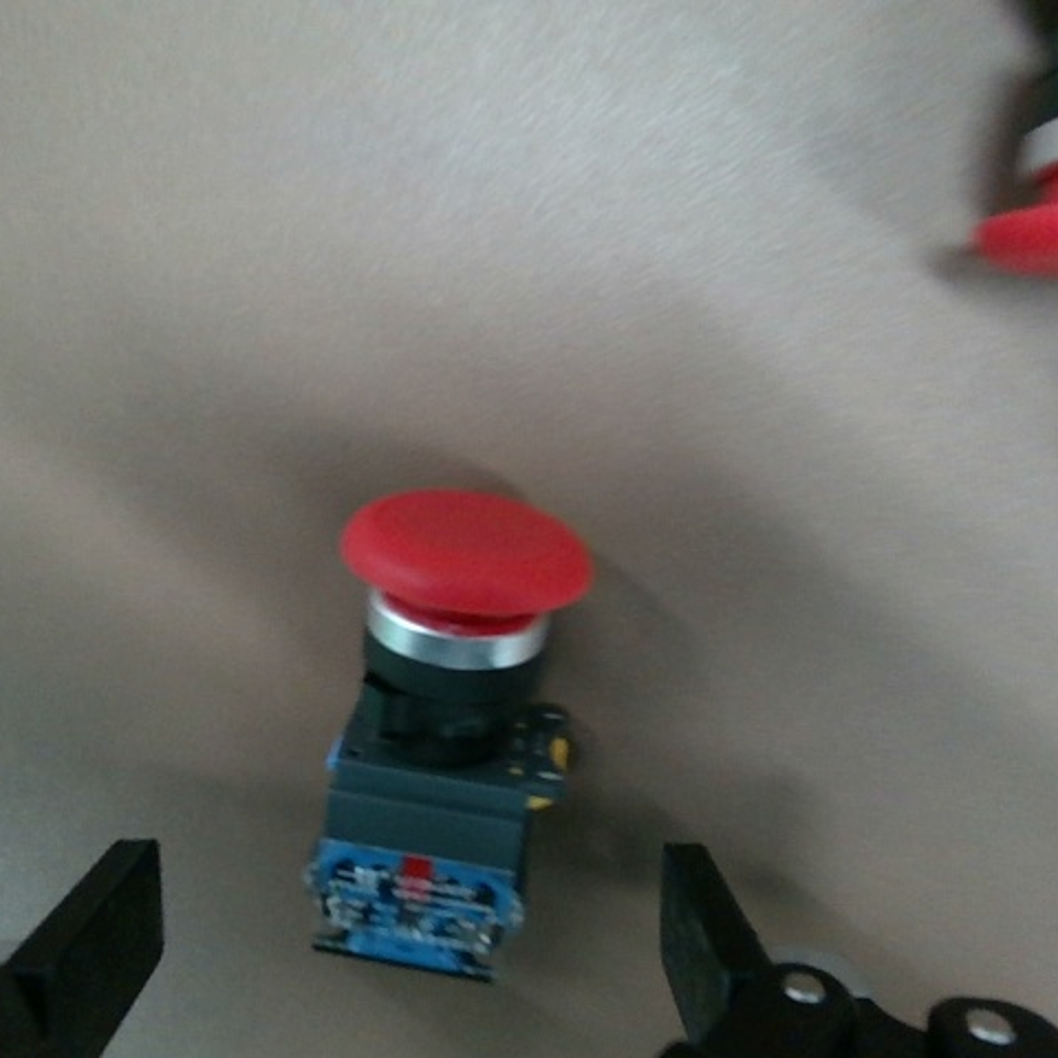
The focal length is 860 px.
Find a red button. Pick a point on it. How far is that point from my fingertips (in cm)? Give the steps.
Where the fingertips would meet: at (413, 861), depth ≈ 16.4 cm
Red button: at (452, 556), depth ≈ 12.4 cm
Ahead = object depth - fingertip depth = 12.4 - 16.4 = -4.0 cm
Right of the fingertips ≈ 0.8 cm
Down from the fingertips ≈ -6.0 cm
Total distance = √(ahead² + right² + down²) = √((-4.0)² + 0.8² + (-6.0)²) = 7.3 cm
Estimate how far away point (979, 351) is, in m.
0.130
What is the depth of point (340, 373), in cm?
14.3
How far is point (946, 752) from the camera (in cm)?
15.1
